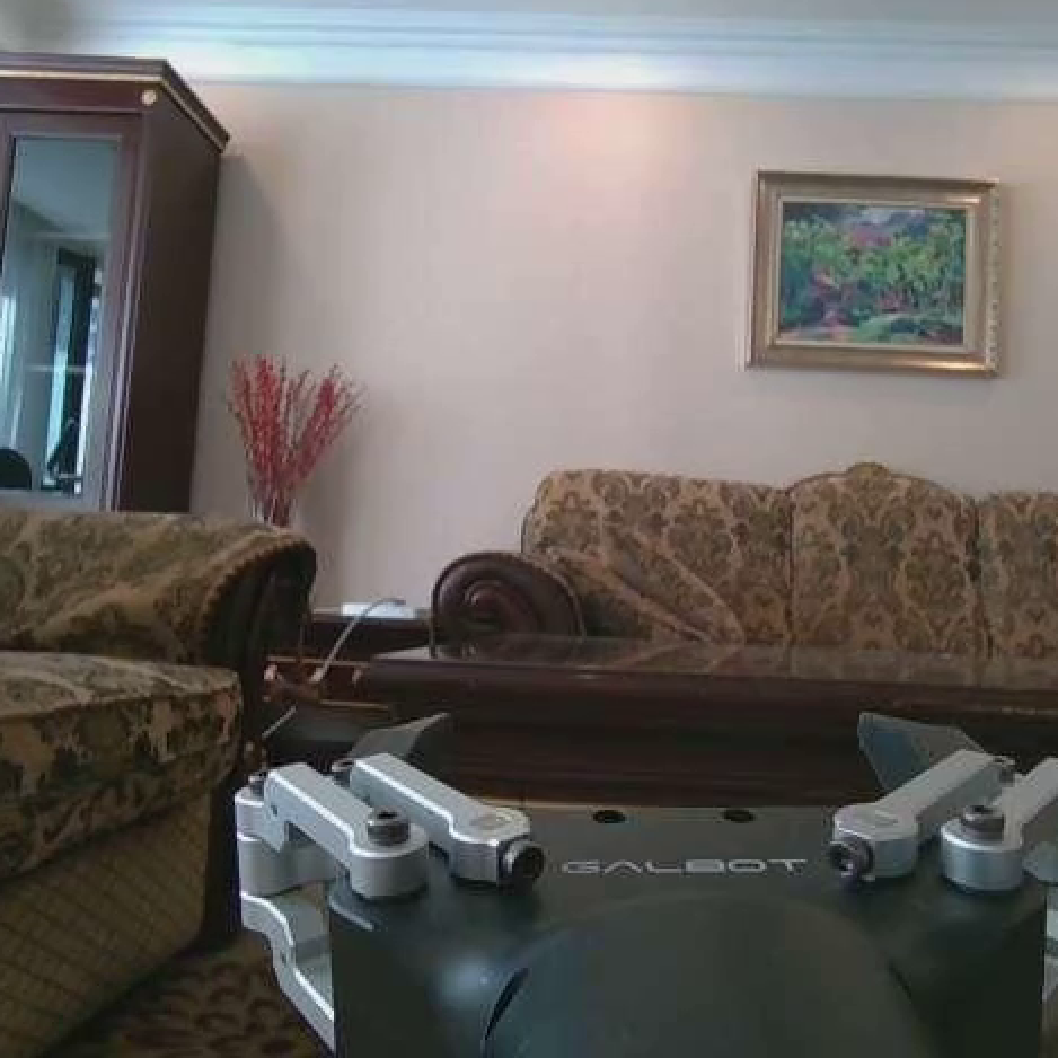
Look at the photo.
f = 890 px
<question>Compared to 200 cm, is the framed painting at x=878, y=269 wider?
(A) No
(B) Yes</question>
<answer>(A) No</answer>
